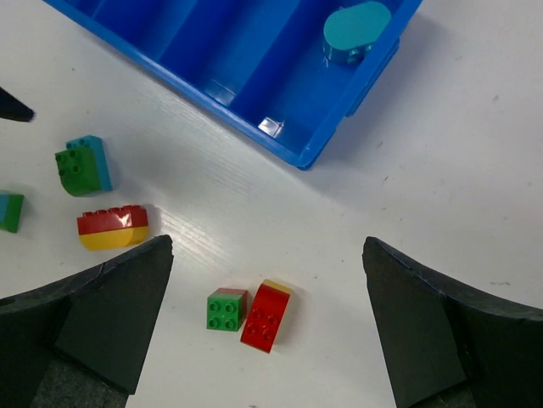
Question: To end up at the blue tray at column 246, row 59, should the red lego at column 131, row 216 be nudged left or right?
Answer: Right.

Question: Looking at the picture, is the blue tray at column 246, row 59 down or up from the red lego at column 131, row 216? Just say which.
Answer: Up.

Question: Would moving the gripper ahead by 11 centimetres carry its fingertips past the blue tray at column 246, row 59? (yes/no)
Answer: No.

